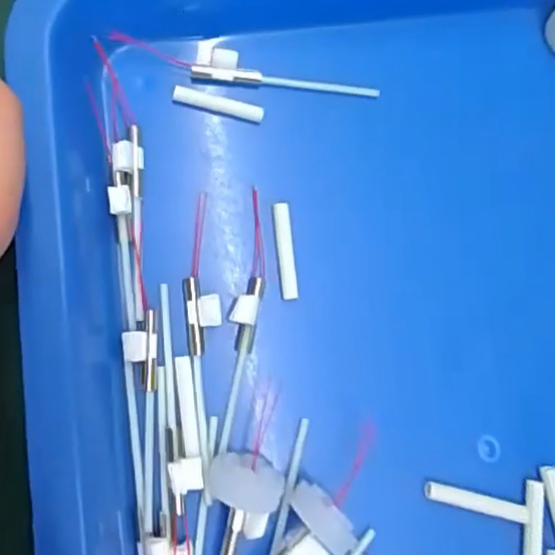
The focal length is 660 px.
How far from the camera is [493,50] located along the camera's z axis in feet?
0.75

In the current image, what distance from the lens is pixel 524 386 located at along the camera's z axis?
0.22m

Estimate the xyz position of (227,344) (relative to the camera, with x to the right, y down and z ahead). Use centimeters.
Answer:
(-1.6, 1.9, 21.0)

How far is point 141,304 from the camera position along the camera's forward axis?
0.671 ft

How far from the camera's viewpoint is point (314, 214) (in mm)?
218

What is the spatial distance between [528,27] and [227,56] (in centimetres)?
10.9

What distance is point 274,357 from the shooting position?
21.4 cm

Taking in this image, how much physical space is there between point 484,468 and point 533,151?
0.341 ft

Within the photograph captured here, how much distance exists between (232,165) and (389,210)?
0.180ft

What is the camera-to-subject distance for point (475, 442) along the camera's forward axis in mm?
220

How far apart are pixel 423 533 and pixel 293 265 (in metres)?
0.09

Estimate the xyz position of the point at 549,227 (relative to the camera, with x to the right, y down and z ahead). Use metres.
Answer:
(0.090, -0.018, 0.230)

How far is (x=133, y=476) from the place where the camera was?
0.20 meters

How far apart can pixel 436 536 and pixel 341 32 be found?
161 millimetres

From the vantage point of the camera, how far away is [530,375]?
0.23 meters

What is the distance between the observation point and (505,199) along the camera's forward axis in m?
0.23

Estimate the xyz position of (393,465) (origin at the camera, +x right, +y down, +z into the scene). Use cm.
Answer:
(3.4, 5.5, 21.5)

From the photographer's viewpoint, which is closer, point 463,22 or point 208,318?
point 208,318

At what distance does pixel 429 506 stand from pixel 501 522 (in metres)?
0.02

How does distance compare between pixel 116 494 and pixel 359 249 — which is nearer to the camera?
pixel 116 494
